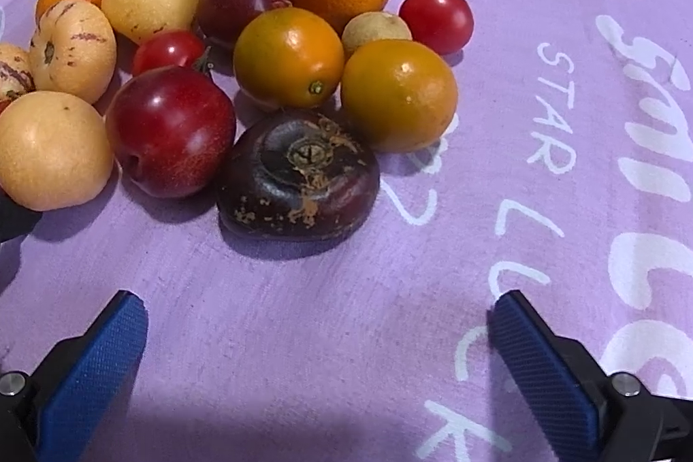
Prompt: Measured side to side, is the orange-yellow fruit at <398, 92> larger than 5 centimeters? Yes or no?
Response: no

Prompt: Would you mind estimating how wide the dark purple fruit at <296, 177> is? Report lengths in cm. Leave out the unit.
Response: 4.7

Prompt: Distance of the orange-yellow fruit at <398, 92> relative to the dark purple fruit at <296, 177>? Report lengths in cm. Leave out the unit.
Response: 4.1

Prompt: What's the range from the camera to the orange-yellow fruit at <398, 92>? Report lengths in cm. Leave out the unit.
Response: 12.4

